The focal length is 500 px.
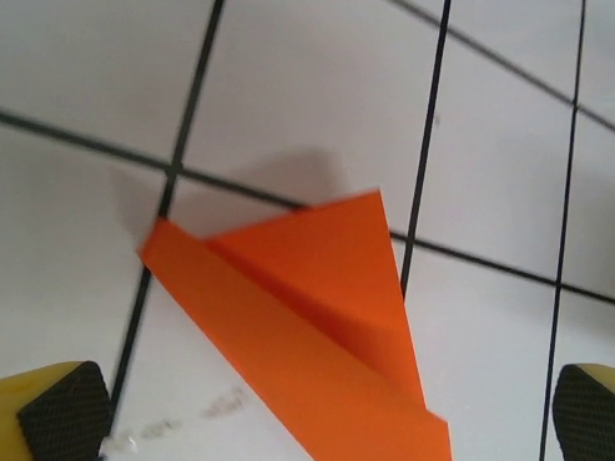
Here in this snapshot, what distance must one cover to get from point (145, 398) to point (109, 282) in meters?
0.037

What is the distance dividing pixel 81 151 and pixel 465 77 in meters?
0.167

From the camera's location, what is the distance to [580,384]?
8.6 centimetres

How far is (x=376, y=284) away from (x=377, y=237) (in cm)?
1.6

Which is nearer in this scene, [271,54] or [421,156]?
[271,54]

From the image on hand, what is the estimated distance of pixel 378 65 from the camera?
20.0 cm

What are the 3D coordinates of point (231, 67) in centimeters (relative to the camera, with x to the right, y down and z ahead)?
(-2.6, -5.7, 17.0)

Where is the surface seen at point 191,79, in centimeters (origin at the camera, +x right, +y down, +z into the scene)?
(-3.9, -5.0, 16.3)

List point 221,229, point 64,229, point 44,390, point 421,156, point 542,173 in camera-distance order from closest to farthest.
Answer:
point 44,390 → point 64,229 → point 221,229 → point 421,156 → point 542,173

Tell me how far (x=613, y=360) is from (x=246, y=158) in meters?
0.235

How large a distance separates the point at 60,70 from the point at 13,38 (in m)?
0.014

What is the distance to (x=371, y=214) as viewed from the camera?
0.553ft

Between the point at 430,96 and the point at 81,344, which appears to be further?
the point at 430,96

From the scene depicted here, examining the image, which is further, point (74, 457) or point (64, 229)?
point (64, 229)

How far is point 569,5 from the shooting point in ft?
0.872

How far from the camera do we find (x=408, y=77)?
20.7 cm

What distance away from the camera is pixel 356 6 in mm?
196

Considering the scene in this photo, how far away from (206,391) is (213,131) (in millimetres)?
85

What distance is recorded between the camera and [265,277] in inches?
6.41

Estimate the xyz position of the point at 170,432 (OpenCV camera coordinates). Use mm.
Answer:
(-42, 62, 156)

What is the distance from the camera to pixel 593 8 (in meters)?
0.277

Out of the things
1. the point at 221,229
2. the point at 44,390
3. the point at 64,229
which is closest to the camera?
the point at 44,390

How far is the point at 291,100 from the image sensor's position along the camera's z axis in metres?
0.180
